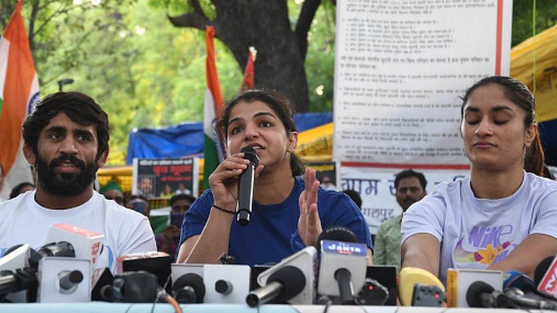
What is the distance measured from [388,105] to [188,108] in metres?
21.3

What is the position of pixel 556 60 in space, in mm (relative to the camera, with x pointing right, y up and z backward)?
(2489, 859, -8766)

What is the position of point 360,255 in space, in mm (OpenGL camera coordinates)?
(238, -288, -2838)

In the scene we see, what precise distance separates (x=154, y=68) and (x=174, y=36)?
126 cm

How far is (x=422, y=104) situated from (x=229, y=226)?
468 centimetres

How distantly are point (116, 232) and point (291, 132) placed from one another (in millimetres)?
911

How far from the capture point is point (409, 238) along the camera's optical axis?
3891 millimetres

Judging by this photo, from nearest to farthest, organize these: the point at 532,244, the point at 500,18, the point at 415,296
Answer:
the point at 415,296 < the point at 532,244 < the point at 500,18

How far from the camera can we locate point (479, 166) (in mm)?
3957

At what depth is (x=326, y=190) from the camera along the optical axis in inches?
171

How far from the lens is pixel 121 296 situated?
2879 mm

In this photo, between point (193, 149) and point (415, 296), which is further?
point (193, 149)

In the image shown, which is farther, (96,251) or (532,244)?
(532,244)

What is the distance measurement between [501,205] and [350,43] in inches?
192

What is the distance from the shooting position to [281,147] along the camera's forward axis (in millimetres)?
4273

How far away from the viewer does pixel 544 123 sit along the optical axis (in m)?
9.42

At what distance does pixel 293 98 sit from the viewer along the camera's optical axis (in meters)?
13.4

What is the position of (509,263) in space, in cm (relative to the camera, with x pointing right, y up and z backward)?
(85, -39, -359)

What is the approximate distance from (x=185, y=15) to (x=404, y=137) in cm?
630

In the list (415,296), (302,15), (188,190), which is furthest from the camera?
(302,15)

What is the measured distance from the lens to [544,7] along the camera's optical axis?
44.0ft

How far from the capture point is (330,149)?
1082 centimetres

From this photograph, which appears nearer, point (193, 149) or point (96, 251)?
point (96, 251)
